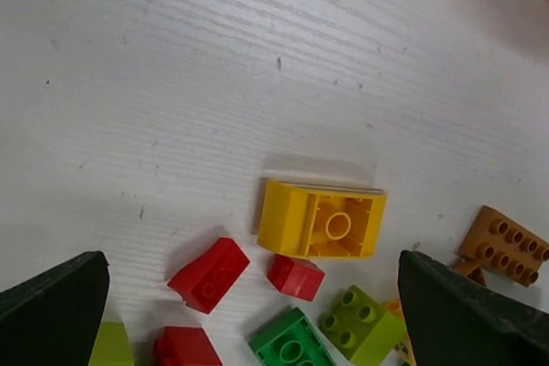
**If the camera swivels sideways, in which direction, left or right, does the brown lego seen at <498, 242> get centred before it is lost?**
right

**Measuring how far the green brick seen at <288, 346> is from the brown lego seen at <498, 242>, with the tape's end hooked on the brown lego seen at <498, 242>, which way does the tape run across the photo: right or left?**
left

